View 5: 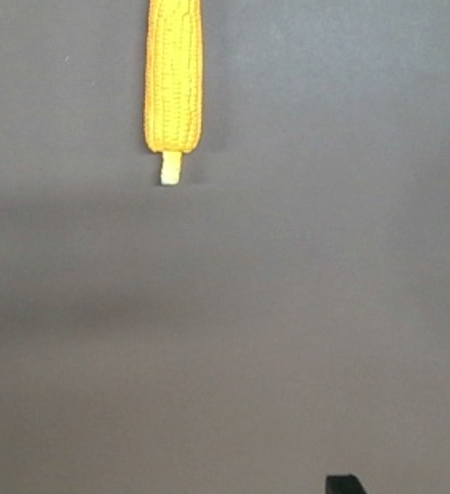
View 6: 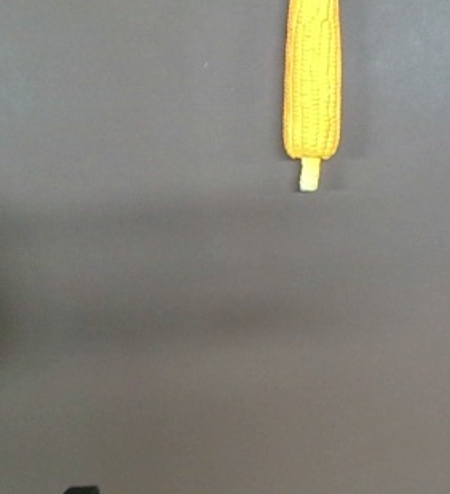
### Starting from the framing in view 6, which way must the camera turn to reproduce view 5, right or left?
Right

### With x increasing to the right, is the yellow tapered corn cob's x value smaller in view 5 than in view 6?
Yes

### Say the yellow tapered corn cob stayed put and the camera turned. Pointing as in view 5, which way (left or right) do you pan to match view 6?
Left

